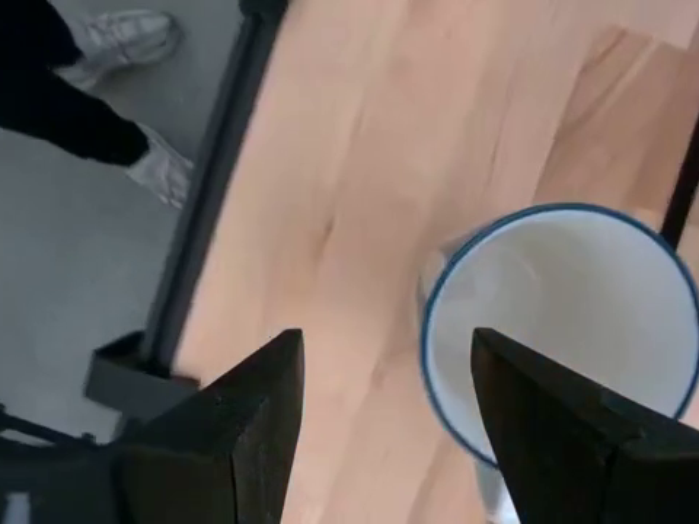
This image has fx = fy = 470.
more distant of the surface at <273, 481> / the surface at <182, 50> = surface at <182, 50>
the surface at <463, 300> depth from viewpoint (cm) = 23.9
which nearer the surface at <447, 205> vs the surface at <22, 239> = surface at <447, 205>
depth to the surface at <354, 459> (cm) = 25.2
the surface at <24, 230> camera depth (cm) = 108.8
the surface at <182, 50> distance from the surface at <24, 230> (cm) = 55.6
